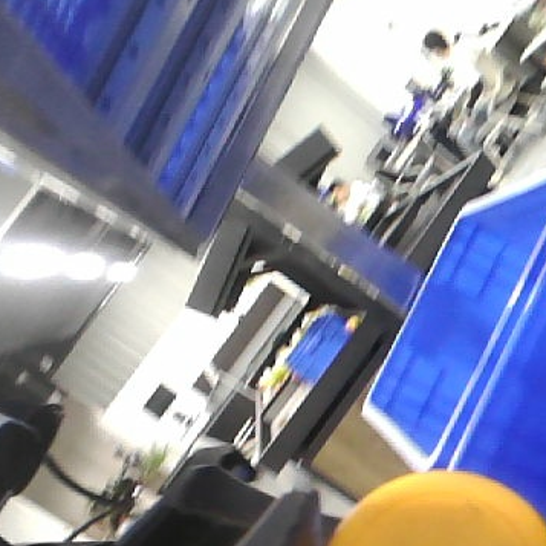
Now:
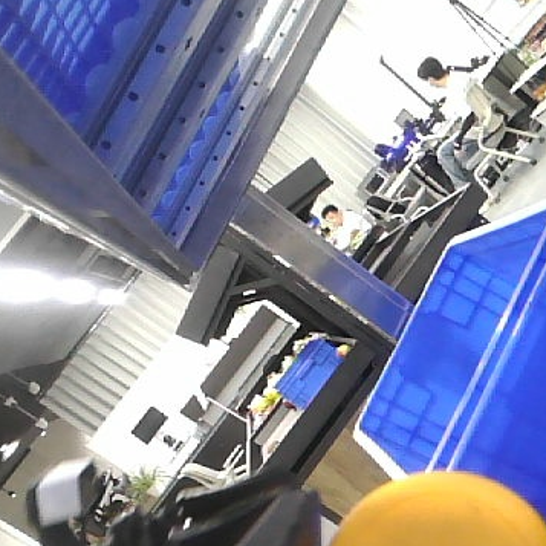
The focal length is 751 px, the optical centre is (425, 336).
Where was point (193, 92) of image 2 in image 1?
[197, 51]
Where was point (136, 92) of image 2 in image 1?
[137, 48]
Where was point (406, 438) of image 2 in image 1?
[416, 413]
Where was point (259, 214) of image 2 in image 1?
[266, 187]
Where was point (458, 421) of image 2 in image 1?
[470, 393]
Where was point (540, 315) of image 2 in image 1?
out of view
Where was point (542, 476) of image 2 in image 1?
out of view
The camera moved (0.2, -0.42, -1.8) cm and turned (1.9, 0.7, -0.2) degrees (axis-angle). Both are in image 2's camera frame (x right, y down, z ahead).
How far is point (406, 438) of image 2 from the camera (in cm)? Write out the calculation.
In image 1: (416, 413)
Lens distortion: small
Without the rotation = (416, 413) rotated by (-1.9, -0.7, 0.2) degrees = (406, 438)
Shift in x = 406 - 406 = 0 px, too small to triangulate
Depth ≈ 107.9 cm
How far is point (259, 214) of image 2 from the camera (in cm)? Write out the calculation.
In image 1: (266, 187)
Lens distortion: small
Without the rotation = (266, 187) rotated by (-1.9, -0.7, 0.2) degrees = (258, 212)
Shift in y = 212 - 214 = -2 px, too small to triangulate
Depth ≈ 106.9 cm
